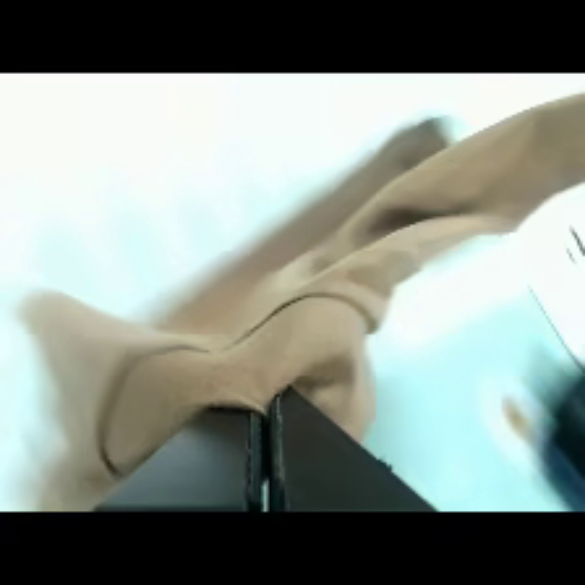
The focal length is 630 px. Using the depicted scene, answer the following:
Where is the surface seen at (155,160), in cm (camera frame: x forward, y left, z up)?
(63.2, 11.8, 14.3)

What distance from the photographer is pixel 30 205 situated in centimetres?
55.6

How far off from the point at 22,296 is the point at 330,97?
0.455m

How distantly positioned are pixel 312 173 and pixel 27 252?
0.340 metres

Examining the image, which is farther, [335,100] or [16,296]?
[335,100]

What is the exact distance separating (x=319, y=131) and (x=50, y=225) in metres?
0.351

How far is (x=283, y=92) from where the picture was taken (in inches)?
29.29

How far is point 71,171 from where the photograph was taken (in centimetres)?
58.2

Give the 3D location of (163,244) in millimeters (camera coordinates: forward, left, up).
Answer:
(618, 108, 58)

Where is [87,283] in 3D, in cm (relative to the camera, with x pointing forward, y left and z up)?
(57.0, 16.8, 1.8)

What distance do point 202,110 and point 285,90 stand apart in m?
0.125

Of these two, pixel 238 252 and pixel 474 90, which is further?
pixel 474 90

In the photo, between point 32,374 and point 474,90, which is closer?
point 32,374

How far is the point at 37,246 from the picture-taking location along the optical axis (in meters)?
0.553

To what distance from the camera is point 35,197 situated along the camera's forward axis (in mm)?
560

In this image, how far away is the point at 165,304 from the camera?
59.6 centimetres

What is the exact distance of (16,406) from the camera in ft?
1.633

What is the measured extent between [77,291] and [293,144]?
31.6cm

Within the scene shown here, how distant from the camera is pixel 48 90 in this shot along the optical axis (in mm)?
582

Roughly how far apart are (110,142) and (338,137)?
29.3 centimetres

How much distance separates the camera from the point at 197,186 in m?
0.652
